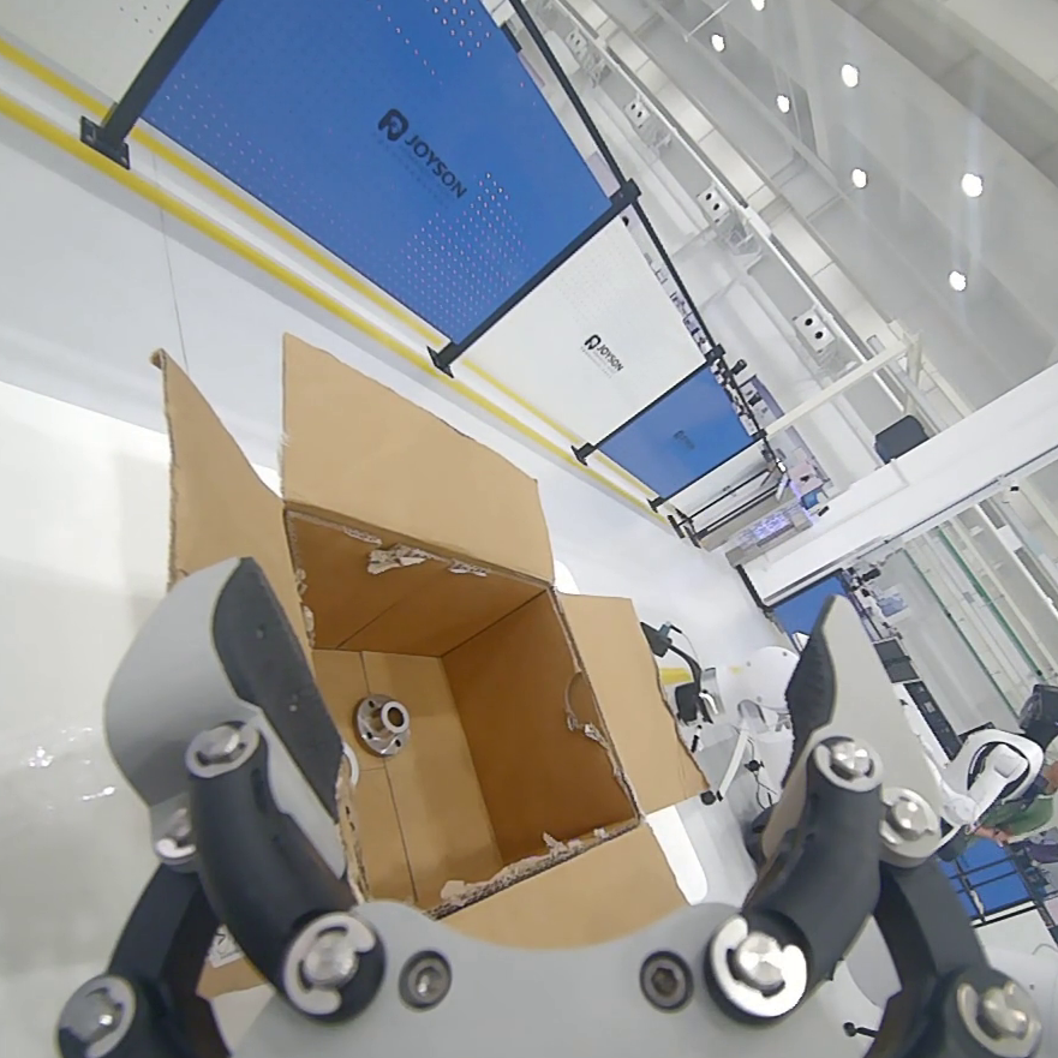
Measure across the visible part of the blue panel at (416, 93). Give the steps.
Real size ~ 93.2 cm
Opposite edges: (305, 235), (485, 7)
Size in pixels = sqrt((485 - 305)**2 + (235 - 7)**2) = 290 px
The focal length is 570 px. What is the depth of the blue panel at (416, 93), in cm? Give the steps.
Distance = focal length * real size / size in pixels = 570 * 93.2 / 290 = 183.2 cm
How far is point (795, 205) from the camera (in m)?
6.077
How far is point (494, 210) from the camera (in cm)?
220.4
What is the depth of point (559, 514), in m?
3.117
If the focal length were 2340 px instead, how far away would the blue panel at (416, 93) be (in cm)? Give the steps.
Distance = focal length * real size / size in pixels = 2340 * 93.2 / 290 = 752.0 cm
